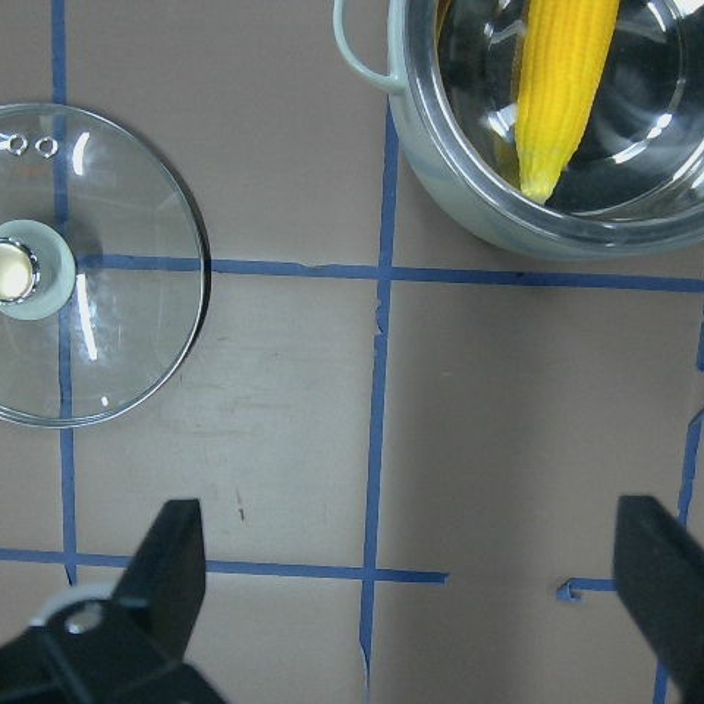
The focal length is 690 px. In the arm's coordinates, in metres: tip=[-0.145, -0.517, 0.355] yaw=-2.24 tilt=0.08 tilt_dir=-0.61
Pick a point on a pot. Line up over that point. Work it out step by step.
Pot: at (700, 132)
Going straight down, the gripper lands at: (387, 341)
Error right in the image ≈ 0.194 m
Error up in the image ≈ 0.134 m
Image right, in the arm's axes = (cos(yaw), sin(yaw)) = (cos(-2.24), sin(-2.24)) = (-0.620, -0.784)
Image up, in the arm's axes = (-sin(yaw), cos(yaw)) = (0.784, -0.620)
Move = error right · image right + error up · image up = 0.194 · (-0.620, -0.784) + 0.134 · (0.784, -0.620) = (-0.015, -0.235) m
Goal = tip + move = (-0.145, -0.517) + (-0.015, -0.235) = (-0.160, -0.752) m
Length of the move = √((-0.015)² + (-0.235)²) = 0.235 m
Lined up already (within 0.02 m)? 0.235 ≥ 0.02, so no
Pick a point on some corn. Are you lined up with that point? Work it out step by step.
Corn: at (559, 66)
Going straight down, the gripper lands at: (387, 341)
Error right in the image ≈ 0.097 m
Error up in the image ≈ 0.165 m
Image right, in the arm's axes = (cos(yaw), sin(yaw)) = (cos(-2.24), sin(-2.24)) = (-0.620, -0.784)
Image up, in the arm's axes = (-sin(yaw), cos(yaw)) = (0.784, -0.620)
Move = error right · image right + error up · image up = 0.097 · (-0.620, -0.784) + 0.165 · (0.784, -0.620) = (0.069, -0.178) m
Goal = tip + move = (-0.145, -0.517) + (0.069, -0.178) = (-0.076, -0.695) m
Length of the move = √(0.069² + (-0.178)²) = 0.191 m
Lined up (within 0.02 m)? 0.191 ≥ 0.02, so no
